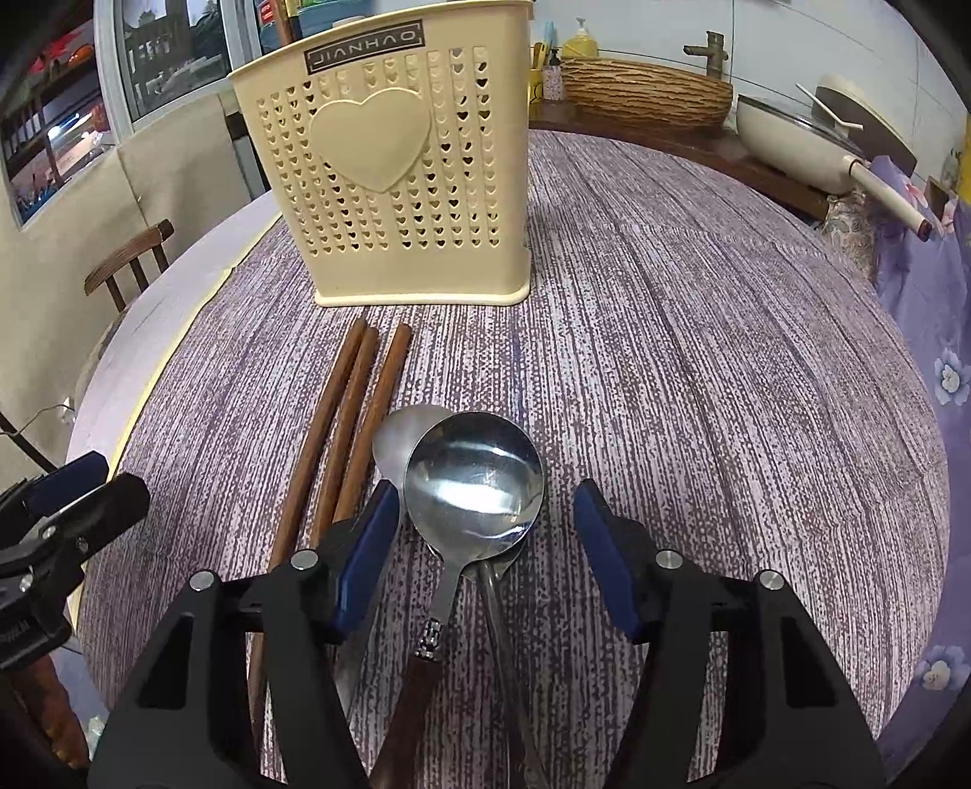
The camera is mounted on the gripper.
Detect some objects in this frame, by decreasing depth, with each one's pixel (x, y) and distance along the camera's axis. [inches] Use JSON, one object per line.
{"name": "metal spoon", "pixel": [397, 435], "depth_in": 5.8}
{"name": "brown wooden chopstick", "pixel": [355, 476], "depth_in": 5.3}
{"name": "brown wooden chopstick", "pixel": [332, 485], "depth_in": 5.3}
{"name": "cream plastic basket", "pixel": [391, 148], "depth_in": 5.2}
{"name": "brown wooden chopstick", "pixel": [294, 507], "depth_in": 5.0}
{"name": "metal spoon", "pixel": [474, 482], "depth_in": 4.5}

